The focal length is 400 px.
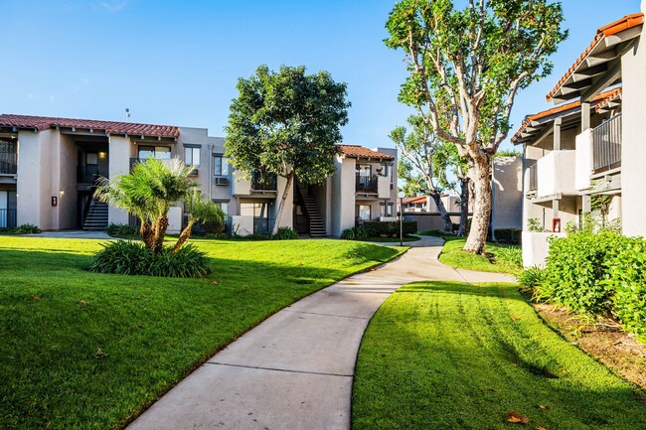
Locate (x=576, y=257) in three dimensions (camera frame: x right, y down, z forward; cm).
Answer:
(443, 75, 691)

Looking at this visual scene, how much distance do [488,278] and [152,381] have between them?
11.2m

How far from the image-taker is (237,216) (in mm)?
23859

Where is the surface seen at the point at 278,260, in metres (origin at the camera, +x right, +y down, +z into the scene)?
(-1.54, 1.60, 13.83)

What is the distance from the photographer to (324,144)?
2350 centimetres

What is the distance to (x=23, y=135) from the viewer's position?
23.0 meters

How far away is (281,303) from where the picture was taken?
808 cm

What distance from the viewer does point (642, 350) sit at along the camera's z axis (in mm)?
5562

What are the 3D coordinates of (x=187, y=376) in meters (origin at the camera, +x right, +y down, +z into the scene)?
(-1.52, 1.81, 4.43)

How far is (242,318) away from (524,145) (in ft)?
66.8

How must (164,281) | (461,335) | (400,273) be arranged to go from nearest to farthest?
(461,335)
(164,281)
(400,273)

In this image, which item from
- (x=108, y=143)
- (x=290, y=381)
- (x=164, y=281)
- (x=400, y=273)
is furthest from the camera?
(x=108, y=143)

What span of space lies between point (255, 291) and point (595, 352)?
6214 mm

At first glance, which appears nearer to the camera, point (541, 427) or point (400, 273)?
point (541, 427)

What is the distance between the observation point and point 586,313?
6.76 metres

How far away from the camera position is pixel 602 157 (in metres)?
11.1

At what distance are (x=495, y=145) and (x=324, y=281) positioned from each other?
11.6 m

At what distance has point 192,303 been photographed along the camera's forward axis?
6.95m

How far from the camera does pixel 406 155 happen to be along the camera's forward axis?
35156 mm

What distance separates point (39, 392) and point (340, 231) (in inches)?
985

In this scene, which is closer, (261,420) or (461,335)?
(261,420)

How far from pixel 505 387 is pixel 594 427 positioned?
89cm
